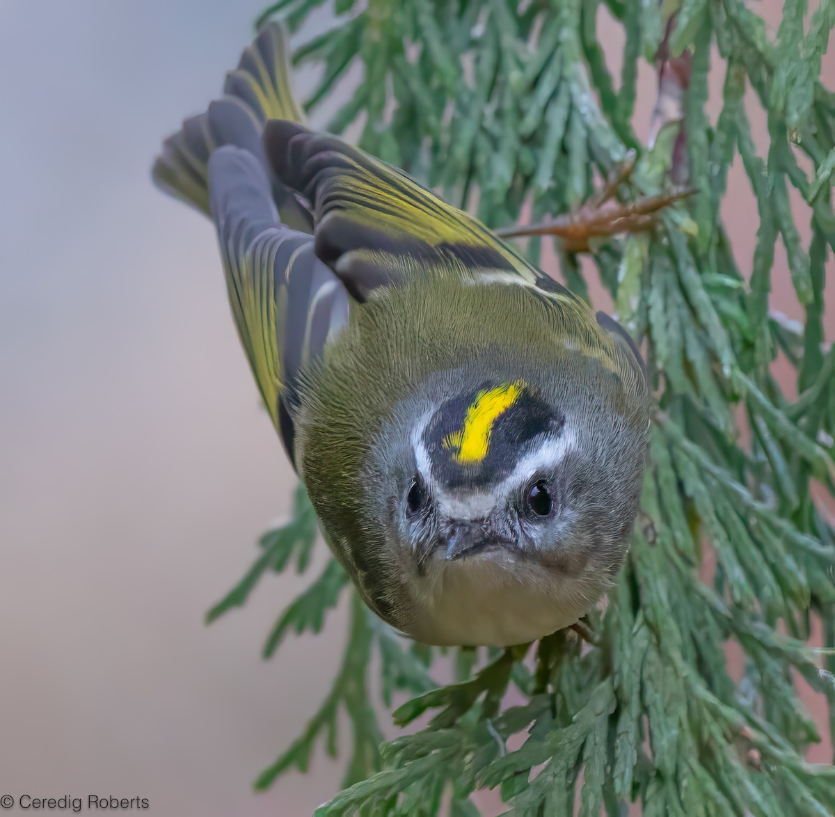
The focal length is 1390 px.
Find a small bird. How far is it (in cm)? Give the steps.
Pixel: (416, 374)
Edges: (224, 90), (583, 612)
Span in pixels = √((583 - 224)² + (612 - 90)²) = 634 px
Real span ≈ 7.0 cm
Depth = focal length · real span / span in pixels = 1390 · 7.0 / 634 = 15.3 cm
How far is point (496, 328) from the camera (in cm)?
15.4
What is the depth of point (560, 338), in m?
0.155
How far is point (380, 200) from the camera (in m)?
0.163
